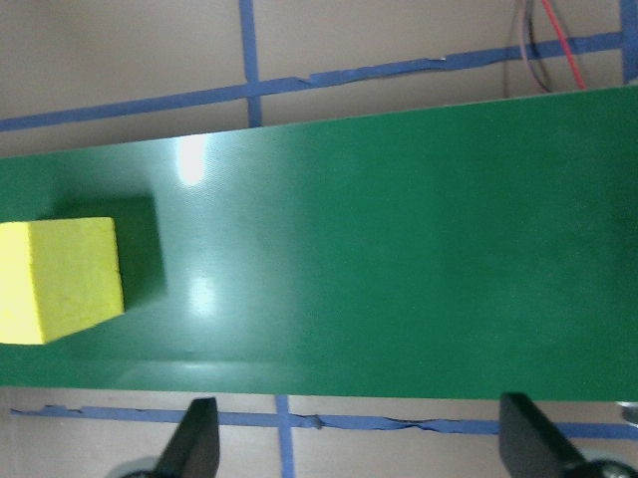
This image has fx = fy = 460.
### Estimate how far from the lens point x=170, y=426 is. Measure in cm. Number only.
36.3

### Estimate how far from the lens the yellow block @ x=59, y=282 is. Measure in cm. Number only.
24.4

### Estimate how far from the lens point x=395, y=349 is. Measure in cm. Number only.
24.2

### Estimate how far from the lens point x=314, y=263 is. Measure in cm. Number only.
25.2

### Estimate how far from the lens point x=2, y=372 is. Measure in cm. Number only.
30.6

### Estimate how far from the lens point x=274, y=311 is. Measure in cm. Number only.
25.9

